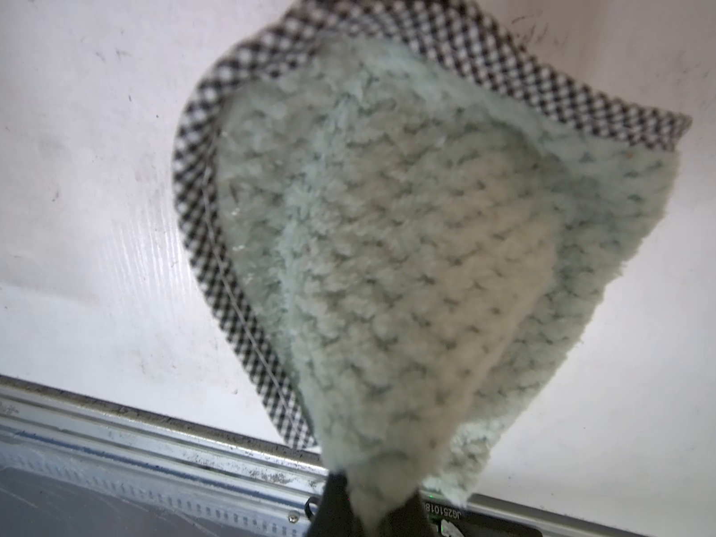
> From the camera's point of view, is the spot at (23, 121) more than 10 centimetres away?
yes
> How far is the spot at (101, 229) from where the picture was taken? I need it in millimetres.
~208 millimetres
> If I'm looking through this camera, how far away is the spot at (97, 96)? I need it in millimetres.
~171 millimetres
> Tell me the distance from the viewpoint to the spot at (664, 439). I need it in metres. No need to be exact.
~0.21 metres
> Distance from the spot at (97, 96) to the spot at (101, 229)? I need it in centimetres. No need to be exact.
~8 centimetres
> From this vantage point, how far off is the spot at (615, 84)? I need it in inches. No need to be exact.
~5 inches
